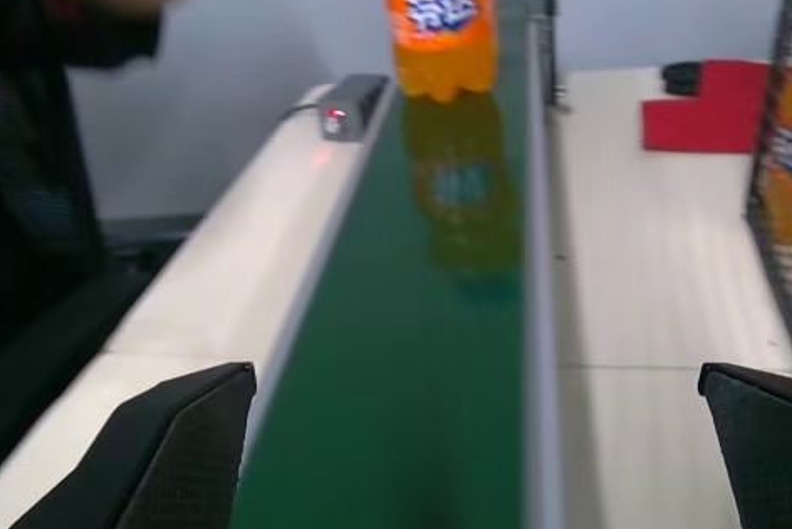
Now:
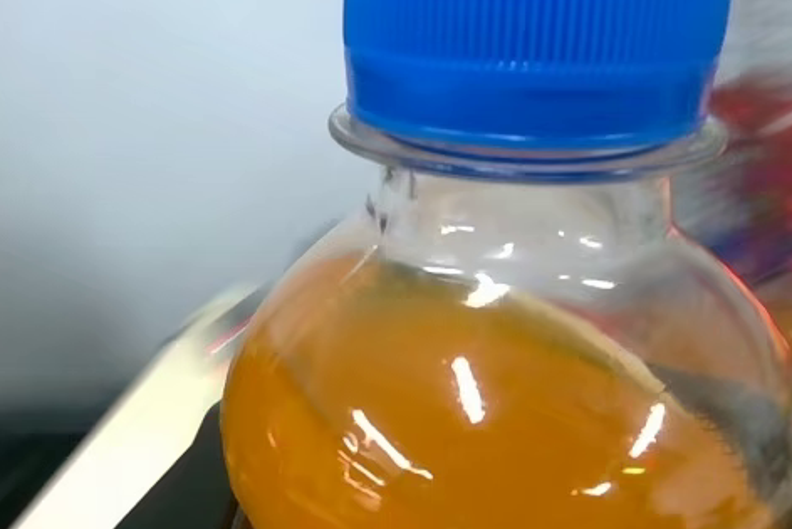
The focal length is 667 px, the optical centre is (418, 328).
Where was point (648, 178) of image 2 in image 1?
out of view
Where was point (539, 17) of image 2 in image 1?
out of view
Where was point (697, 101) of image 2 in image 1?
out of view
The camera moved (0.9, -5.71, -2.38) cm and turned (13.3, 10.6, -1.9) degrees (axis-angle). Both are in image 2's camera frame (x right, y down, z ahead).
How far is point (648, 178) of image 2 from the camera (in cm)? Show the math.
Same point in image 1: out of view, so can't triangulate
Depth by eye ≈ 6.1 cm
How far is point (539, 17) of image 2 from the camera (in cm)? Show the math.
Same point in image 1: out of view, so can't triangulate
Depth by eye ≈ 5.6 cm
